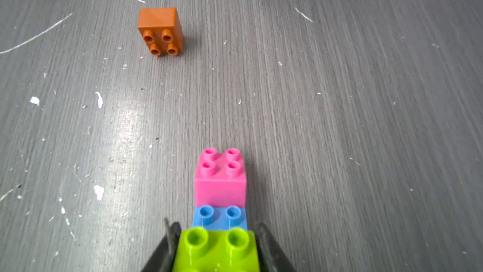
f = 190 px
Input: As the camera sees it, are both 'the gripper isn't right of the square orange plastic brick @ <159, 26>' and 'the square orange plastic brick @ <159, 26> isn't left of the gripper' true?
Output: No.
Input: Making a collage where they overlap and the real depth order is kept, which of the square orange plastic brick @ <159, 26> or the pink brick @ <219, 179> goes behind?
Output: The square orange plastic brick.
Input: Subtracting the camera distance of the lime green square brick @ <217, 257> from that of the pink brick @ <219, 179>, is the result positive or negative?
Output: Positive.
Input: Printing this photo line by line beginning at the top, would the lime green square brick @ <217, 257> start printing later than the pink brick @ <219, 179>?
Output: Yes.
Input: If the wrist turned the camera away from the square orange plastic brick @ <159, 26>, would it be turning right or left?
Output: Right.
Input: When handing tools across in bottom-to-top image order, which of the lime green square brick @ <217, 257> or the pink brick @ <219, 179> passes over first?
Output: The lime green square brick.
